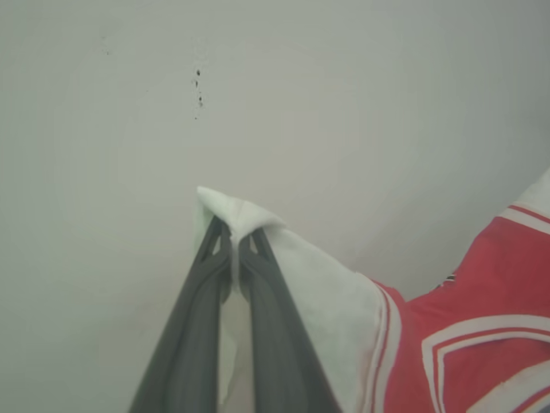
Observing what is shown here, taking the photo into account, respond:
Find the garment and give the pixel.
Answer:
(498, 298)

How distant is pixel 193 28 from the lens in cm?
35.3

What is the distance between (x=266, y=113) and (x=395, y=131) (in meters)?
0.25

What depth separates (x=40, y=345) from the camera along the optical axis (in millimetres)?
285

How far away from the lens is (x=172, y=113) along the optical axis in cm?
35.9

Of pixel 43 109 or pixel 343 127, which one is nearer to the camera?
pixel 43 109

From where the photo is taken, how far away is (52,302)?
29.3cm

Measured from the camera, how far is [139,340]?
1.248 feet

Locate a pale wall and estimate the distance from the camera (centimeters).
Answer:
(51,143), 30.8 centimeters

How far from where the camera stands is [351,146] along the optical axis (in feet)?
1.61

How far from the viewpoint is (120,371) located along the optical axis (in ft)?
1.25

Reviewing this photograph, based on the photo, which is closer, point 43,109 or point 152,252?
point 43,109

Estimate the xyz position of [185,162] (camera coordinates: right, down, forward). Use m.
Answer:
(-0.125, -0.061, 0.377)

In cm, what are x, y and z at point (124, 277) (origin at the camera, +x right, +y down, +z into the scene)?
(-20.7, 9.9, 36.6)

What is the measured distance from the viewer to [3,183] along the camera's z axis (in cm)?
29.6

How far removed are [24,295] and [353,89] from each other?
0.53m

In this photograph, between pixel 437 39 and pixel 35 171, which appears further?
pixel 437 39

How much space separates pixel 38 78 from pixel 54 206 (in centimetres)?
15.7

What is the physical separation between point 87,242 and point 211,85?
26.7cm
